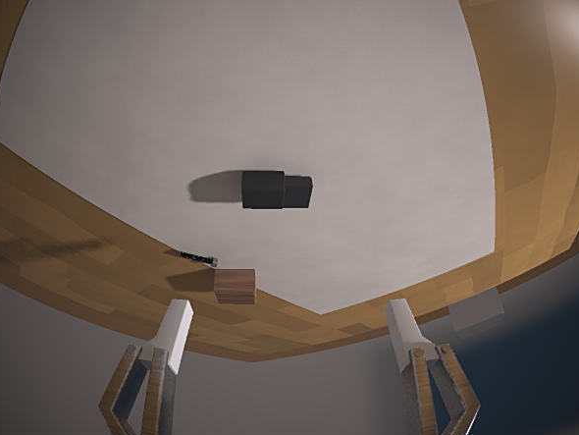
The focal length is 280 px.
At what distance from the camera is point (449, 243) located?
0.275m

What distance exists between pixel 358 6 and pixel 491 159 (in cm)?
15.6

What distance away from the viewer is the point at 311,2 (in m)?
0.099

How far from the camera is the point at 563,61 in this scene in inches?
4.04

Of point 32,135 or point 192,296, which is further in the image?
point 192,296

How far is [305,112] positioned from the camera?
148 millimetres

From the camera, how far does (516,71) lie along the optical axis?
11.8cm

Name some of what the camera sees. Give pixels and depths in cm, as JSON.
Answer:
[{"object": "bolt", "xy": [199, 258], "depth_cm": 25.7}, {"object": "plug", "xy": [275, 190], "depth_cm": 17.2}, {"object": "block", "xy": [236, 286], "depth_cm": 27.4}]

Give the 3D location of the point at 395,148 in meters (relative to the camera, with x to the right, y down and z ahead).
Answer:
(0.069, -0.045, 0.170)

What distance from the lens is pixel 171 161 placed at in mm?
168

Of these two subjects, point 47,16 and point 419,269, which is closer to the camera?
point 47,16

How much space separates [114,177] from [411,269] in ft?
1.068

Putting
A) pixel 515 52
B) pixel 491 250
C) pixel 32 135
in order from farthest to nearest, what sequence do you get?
pixel 491 250
pixel 32 135
pixel 515 52

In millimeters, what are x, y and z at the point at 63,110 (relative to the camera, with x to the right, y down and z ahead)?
(-139, -66, 124)

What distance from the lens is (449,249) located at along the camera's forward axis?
0.288m

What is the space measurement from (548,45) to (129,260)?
40.9cm

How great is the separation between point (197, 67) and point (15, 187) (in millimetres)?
212

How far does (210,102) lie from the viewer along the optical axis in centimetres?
13.8
